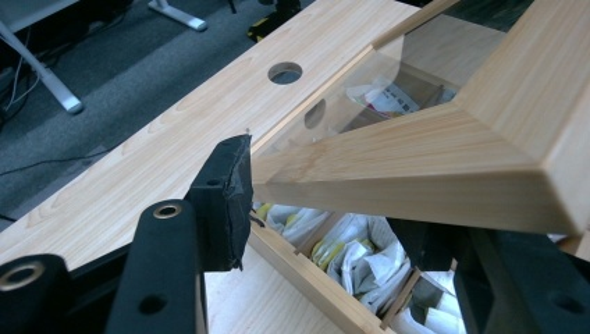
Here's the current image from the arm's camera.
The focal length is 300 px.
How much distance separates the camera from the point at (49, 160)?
~1.260 meters
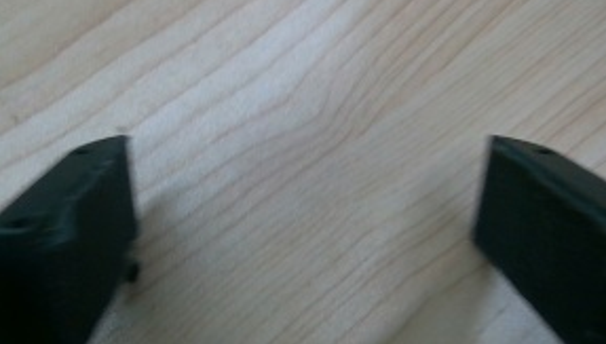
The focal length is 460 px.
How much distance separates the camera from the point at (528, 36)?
~0.128 meters
